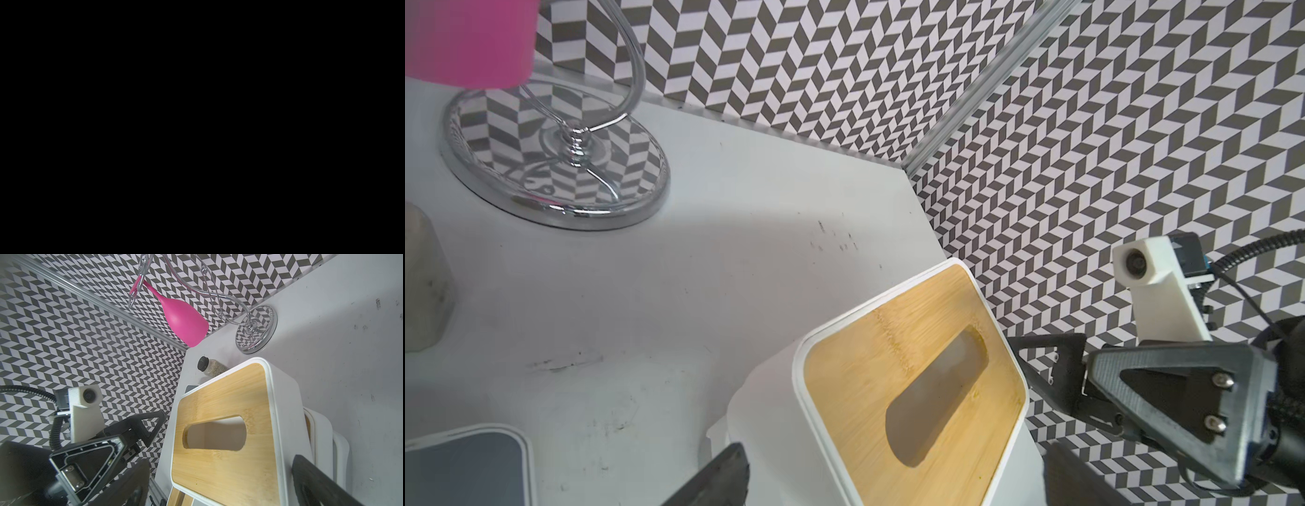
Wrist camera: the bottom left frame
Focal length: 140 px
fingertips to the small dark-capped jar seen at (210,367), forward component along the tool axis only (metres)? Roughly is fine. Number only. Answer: 0.35
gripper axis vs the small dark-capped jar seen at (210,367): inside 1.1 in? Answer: no
